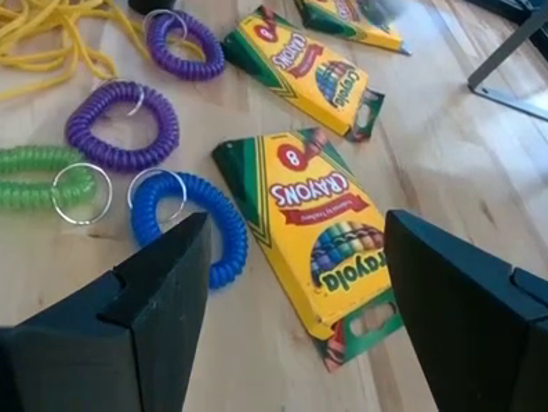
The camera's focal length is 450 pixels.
### longest dimension the crayon box @ (x=322, y=228)
In meters, please. Round it.
I make the crayon box @ (x=322, y=228) about 0.11 metres.

### Report the depth value at the crayon box @ (x=322, y=228). In meters, please. Round it.
Maybe 0.21 metres.

